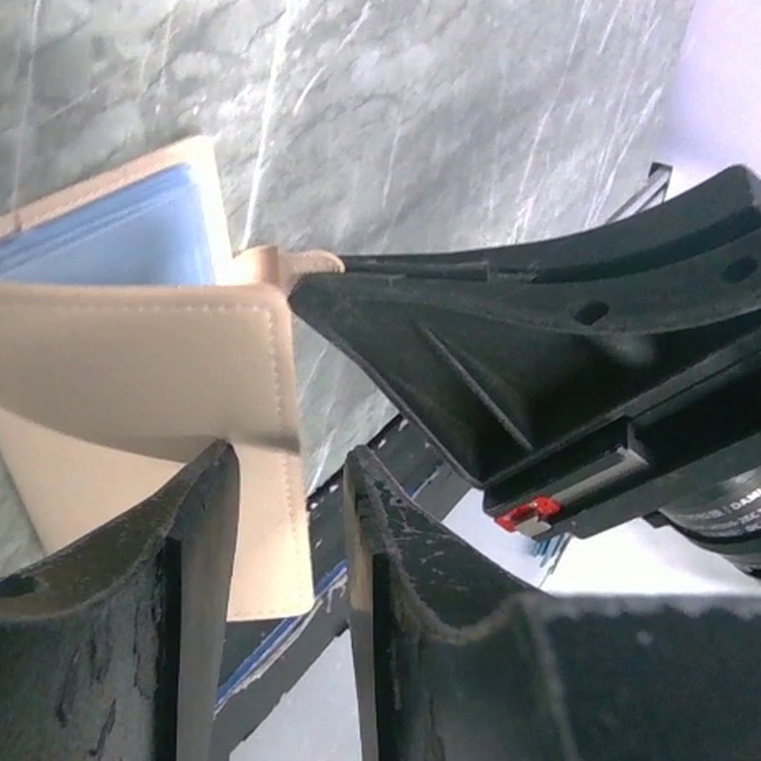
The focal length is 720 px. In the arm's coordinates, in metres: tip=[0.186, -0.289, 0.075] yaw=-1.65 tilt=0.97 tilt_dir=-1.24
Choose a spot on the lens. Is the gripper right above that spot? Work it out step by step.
Lens: at (743, 504)
Where the gripper would land: (282, 449)
Gap right in the picture ≈ 0.088 m
Gap up in the picture ≈ -0.032 m
Picture right, in the arm's axes = (cos(yaw), sin(yaw)) = (cos(-1.65), sin(-1.65)) = (-0.079, -0.997)
Picture up, in the arm's axes = (-sin(yaw), cos(yaw)) = (0.997, -0.079)
Move = gap right × picture right + gap up × picture up = 0.088 × (-0.079, -0.997) + (-0.032) × (0.997, -0.079) = (-0.039, -0.085) m
New position = tip + move = (0.186, -0.289) + (-0.039, -0.085) = (0.147, -0.374) m
Distance to move = √((-0.039)² + (-0.085)²) = 0.094 m
Lined up (within 0.02 m)? 0.094 ≥ 0.02, so no
